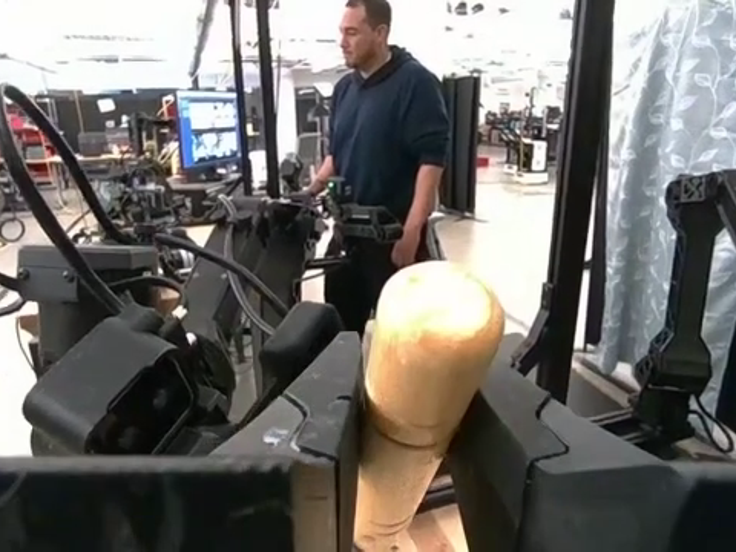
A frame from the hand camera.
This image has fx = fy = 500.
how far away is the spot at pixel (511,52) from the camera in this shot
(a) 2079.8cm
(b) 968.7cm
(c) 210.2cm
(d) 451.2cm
(d)
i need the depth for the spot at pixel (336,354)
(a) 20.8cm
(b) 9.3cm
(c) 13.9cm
(b)
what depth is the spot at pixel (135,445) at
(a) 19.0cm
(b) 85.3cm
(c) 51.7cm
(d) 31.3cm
(a)
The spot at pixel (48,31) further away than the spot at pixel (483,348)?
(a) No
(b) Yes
(b)
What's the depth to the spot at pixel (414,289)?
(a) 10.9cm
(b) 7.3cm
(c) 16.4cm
(b)
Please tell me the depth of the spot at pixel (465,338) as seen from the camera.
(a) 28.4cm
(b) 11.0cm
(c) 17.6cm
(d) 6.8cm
(d)
